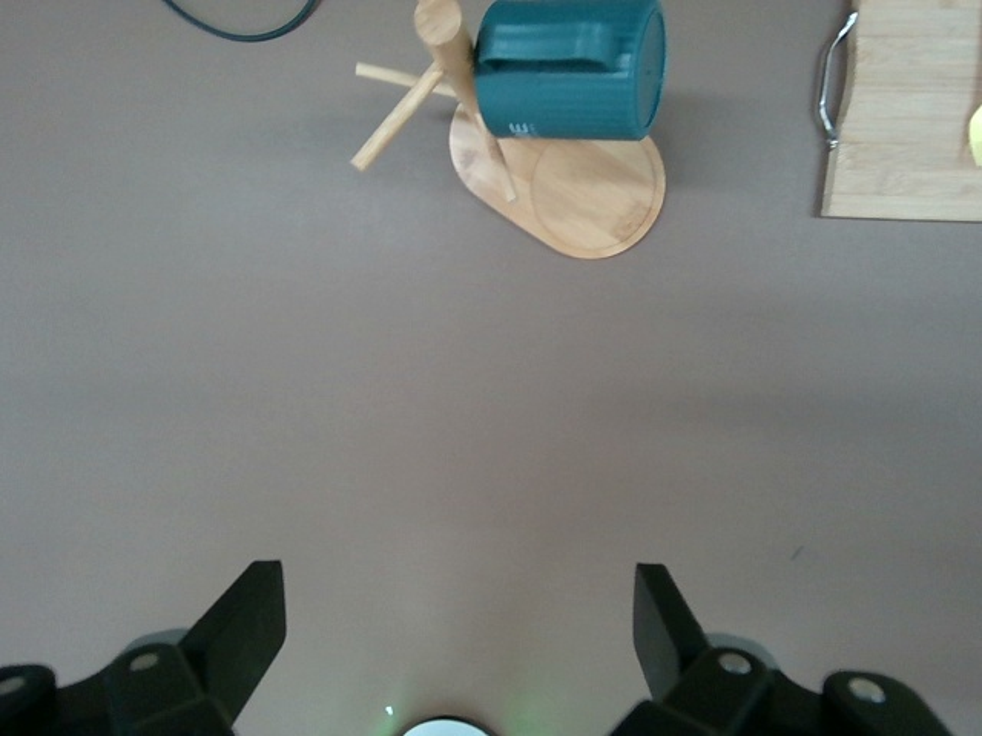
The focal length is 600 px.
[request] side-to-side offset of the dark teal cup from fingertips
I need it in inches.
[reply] Right: 2 inches
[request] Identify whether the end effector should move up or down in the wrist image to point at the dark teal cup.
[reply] Up
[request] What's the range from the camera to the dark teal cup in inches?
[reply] About 13 inches
